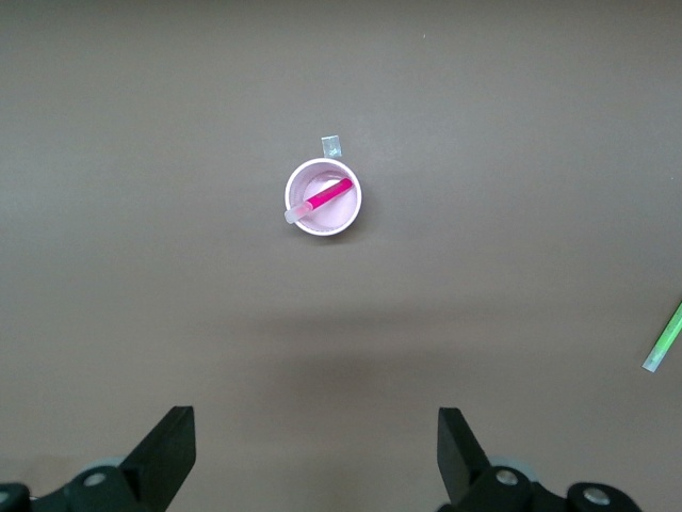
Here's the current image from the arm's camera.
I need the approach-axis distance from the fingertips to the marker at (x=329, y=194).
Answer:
About 36.9 centimetres
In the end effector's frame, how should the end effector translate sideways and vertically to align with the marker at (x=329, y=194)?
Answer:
0.9 centimetres left, then 11.3 centimetres up
